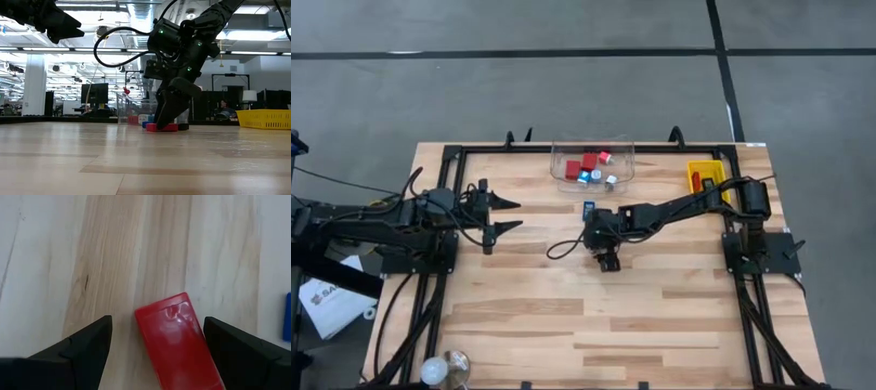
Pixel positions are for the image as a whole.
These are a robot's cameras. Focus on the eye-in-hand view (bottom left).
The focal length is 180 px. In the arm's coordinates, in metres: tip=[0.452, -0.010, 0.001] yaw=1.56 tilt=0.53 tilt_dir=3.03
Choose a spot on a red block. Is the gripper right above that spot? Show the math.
Red block: pixel (177, 340)
Going straight down, the gripper lands at: (160, 323)
Error right in the picture: about 0.009 m
Error up in the picture: about -0.010 m
Picture right, in the arm's axes = (cos(yaw), sin(yaw)) = (cos(1.56), sin(1.56)) = (0.011, 1.000)
Picture up, in the arm's axes = (-sin(yaw), cos(yaw)) = (-1.000, 0.011)
Move = error right * picture right + error up * picture up = 0.009 * (0.011, 1.000) + (-0.010) * (-1.000, 0.011) = (0.010, 0.009) m
Goal = tip + move = (0.452, -0.010) + (0.010, 0.009) = (0.462, -0.001) m
Distance to move = sqrt(0.010^2 + 0.009^2) = 0.013 m
Lined up (within 0.02 m)? 0.013 < 0.02, so yes
